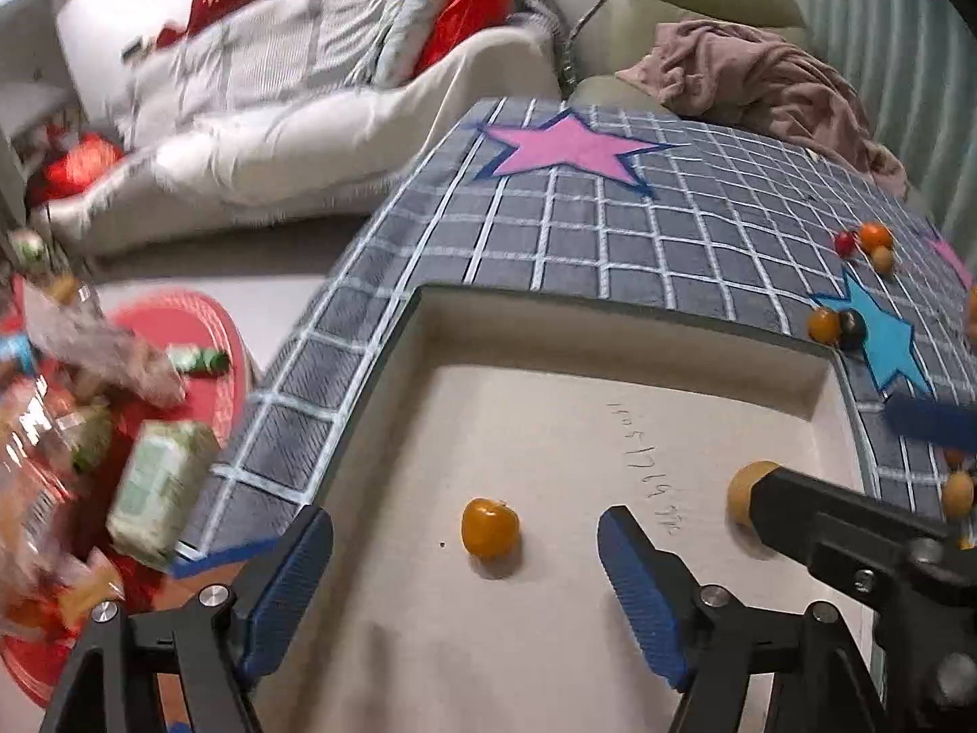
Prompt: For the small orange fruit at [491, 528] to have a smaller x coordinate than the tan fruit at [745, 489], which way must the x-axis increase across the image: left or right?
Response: right

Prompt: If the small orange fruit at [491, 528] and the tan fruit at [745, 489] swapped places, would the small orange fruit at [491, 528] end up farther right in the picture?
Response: yes

